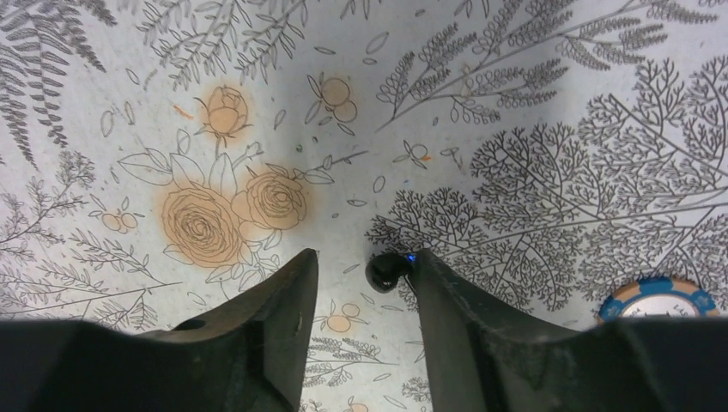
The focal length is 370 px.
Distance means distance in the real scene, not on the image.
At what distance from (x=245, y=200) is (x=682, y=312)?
7.03 inches

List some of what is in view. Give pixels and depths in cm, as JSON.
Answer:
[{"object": "blue-rimmed chip", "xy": [657, 296], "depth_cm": 13.9}]

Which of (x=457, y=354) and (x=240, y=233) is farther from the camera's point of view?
(x=240, y=233)

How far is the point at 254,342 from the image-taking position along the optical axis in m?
0.071

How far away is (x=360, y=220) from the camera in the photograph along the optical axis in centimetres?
15.2

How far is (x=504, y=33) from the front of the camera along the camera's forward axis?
0.377 feet

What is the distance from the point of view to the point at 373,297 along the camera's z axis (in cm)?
16.8

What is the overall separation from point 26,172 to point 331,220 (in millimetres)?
149

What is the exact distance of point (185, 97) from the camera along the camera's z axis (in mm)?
143

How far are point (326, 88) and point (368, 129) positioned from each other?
2.1 centimetres

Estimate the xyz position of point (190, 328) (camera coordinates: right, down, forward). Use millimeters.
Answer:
(-35, 23, 72)

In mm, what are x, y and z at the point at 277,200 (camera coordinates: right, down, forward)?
(-37, -4, 155)

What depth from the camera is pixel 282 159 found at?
0.482ft

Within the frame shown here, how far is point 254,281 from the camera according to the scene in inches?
6.95

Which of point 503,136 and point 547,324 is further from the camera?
point 503,136

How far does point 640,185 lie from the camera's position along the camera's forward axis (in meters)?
0.127

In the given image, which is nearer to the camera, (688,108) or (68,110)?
(688,108)
